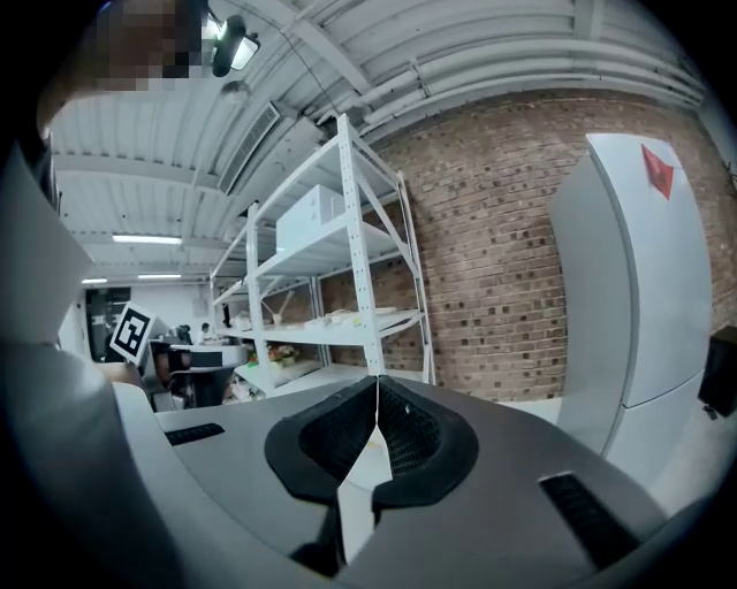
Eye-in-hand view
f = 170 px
Question: which is deeper pixel (476, 347) or pixel (410, 338)
Answer: pixel (410, 338)

Question: Tell me the distance from the viewpoint to pixel (367, 249).
Answer: 1019 mm

Question: How do pixel (286, 259) and pixel (448, 266) compare, which is closer to the camera?
Answer: pixel (286, 259)

Question: how far is it pixel (250, 315) to pixel (286, 259)
Answer: 2057 mm

